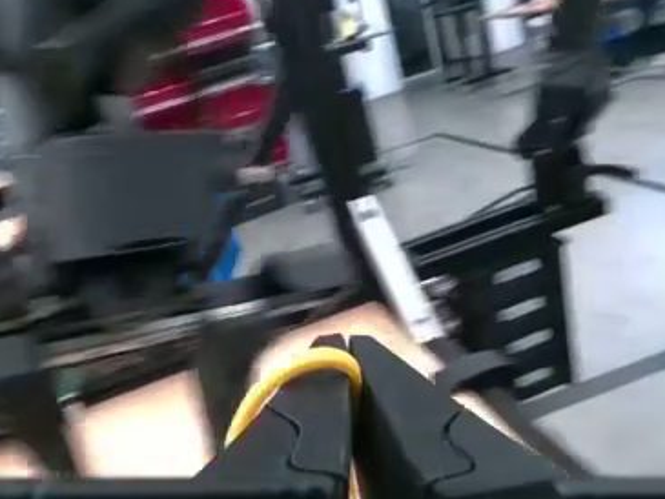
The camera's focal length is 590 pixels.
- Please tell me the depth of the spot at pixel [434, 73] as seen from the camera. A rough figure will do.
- ~506 centimeters.
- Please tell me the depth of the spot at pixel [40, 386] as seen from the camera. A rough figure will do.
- ~18 centimeters.
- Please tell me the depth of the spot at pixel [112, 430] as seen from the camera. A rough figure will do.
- ~50 centimeters.
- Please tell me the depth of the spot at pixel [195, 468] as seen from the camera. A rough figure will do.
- ~42 centimeters.
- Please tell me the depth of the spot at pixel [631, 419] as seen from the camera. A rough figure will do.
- ~156 centimeters.
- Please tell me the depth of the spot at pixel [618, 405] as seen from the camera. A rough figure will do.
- ~162 centimeters.
